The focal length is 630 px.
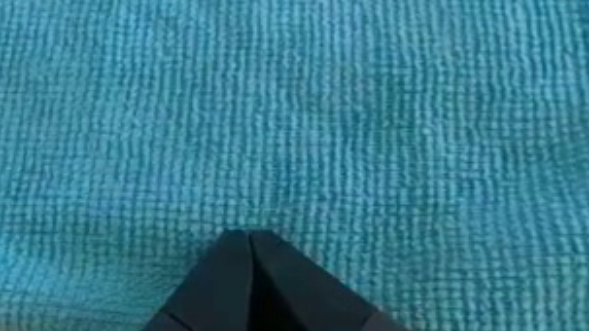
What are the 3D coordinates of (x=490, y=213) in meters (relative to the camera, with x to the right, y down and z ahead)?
(0.030, 0.007, 0.107)

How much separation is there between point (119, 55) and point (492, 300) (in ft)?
0.244

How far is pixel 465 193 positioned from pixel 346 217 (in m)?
0.019

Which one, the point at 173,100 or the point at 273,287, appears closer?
the point at 273,287

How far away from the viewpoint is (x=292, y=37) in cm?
11.5

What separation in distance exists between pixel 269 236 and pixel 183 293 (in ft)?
0.086

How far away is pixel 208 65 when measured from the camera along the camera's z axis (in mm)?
113

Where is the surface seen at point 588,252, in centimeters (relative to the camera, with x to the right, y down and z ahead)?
(4.3, 1.3, 10.3)

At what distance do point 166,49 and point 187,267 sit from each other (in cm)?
4.0

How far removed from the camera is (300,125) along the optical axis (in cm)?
11.1

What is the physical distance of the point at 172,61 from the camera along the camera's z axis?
11.3 centimetres

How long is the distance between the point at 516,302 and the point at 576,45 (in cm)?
4.6

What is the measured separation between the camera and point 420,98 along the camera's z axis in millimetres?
113

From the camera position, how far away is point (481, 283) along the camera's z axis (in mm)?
103

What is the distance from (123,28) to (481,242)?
0.072 metres

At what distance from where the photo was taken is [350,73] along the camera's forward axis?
114mm

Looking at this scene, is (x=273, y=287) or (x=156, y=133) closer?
(x=273, y=287)

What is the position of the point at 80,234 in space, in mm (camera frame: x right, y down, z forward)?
(-36, 12, 102)

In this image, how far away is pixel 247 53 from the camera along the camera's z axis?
114 mm

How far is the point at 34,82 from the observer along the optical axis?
4.30 inches
